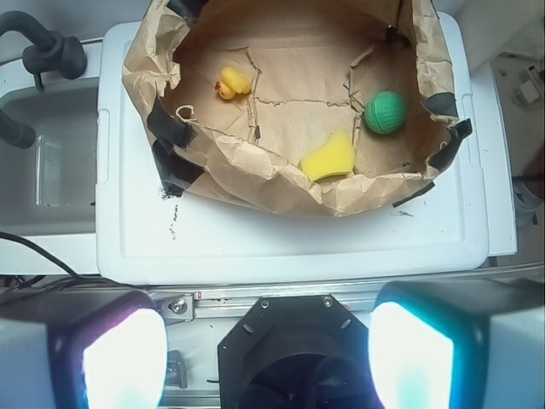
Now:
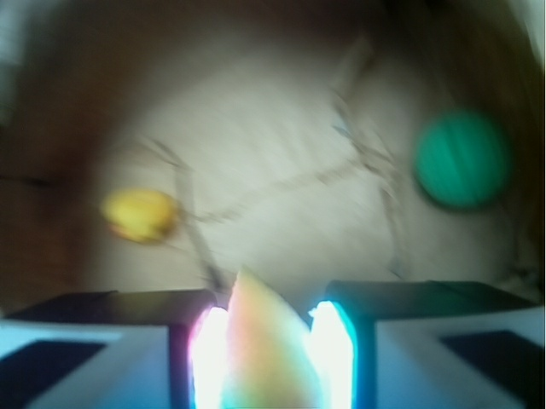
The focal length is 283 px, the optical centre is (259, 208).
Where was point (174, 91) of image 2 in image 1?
[272, 32]
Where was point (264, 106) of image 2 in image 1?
[314, 60]
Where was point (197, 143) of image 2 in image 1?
[272, 63]
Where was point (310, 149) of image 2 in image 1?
[328, 89]
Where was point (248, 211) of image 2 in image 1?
[286, 106]
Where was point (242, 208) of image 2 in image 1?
[284, 103]
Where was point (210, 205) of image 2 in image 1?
[267, 95]
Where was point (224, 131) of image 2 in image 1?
[289, 63]
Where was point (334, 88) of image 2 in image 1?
[350, 66]
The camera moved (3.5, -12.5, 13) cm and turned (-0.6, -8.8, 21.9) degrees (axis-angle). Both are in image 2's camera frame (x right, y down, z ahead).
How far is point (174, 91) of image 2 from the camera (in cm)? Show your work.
Match in image 1: (272, 32)
Lens distortion: too large to triangulate
Depth ≈ 16.5 cm
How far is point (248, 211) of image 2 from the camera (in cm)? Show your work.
Match in image 1: (286, 106)
Lens distortion: small
With the camera's turn undone = (286, 106) rotated by (0.6, 8.8, -21.9) degrees = (288, 90)
Parallax in y = 90 - 211 = -121 px
Pixels from centre = 90 - 208 = -118 px
Depth = (focal length × move down - pixels from centre × move ahead) / parallax = (283 × (-12.5) - (-118) × 13) / (-121) = (-3537.5 - (-1534)) / (-121) = -2003.5 / (-121) = 16.6 cm
